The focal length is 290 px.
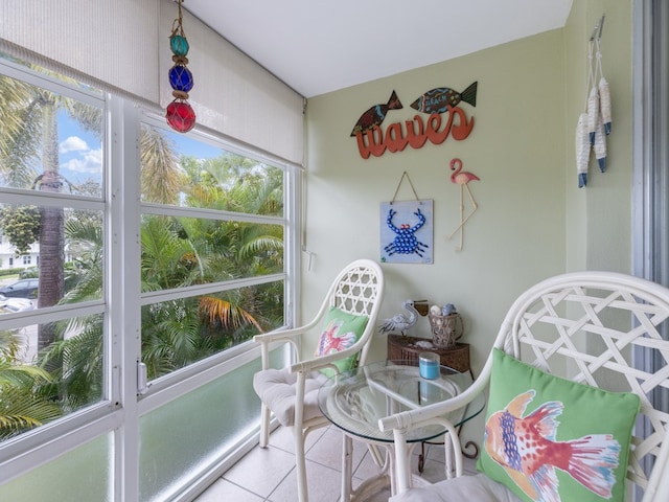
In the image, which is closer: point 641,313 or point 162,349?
point 641,313

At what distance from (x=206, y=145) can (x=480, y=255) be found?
5.99 feet

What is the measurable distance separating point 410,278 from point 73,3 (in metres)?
2.08

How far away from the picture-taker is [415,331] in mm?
1997

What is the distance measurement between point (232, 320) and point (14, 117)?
1.39 metres

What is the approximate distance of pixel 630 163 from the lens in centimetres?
109

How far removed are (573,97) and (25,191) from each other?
7.96 ft

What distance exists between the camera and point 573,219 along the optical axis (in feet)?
4.90

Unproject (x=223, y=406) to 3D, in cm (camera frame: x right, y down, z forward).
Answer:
(-71, 99, 189)

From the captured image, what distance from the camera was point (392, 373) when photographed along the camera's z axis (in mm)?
1571

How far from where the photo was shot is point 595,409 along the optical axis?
32.5 inches

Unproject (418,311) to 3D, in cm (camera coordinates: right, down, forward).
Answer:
(55, 39, 194)

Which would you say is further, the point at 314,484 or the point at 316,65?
the point at 316,65

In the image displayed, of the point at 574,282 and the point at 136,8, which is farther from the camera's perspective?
the point at 136,8

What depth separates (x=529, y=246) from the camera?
1.74m

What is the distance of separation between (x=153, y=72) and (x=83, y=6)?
0.92 ft

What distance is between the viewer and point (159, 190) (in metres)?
1.52

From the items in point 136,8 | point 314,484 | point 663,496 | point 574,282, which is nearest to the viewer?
point 663,496

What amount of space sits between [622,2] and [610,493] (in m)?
1.60

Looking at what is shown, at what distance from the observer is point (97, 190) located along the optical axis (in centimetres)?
128

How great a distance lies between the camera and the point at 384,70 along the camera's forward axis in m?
2.06

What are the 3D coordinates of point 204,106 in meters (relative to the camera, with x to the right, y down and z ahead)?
(-0.71, -0.79, 1.61)

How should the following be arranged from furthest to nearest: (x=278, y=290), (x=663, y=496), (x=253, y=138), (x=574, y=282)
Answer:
(x=278, y=290)
(x=253, y=138)
(x=574, y=282)
(x=663, y=496)
